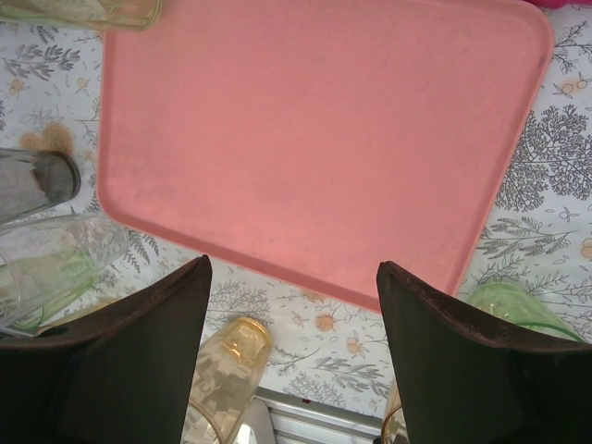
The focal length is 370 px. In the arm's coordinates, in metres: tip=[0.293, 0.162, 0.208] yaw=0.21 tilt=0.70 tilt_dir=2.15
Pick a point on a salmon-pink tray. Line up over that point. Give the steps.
Salmon-pink tray: pixel (307, 142)
Going straight down, the gripper lands at: (359, 195)
Offset right in the picture: about -0.047 m
Offset up in the picture: about 0.047 m
Picture right, in the arm's axes = (cos(yaw), sin(yaw)) = (cos(0.21), sin(0.21)) = (0.978, 0.208)
Picture up, in the arm's axes = (-sin(yaw), cos(yaw)) = (-0.208, 0.978)
Move = offset right * picture right + offset up * picture up = -0.047 * (0.978, 0.208) + 0.047 * (-0.208, 0.978) = (-0.056, 0.036) m
Target = tip + move = (0.293, 0.162) + (-0.056, 0.036) = (0.237, 0.198) m
Distance to move = sqrt((-0.056)^2 + 0.036^2) = 0.067 m
Lined up before moving (within 0.02 m)? 0.067 >= 0.02, so no
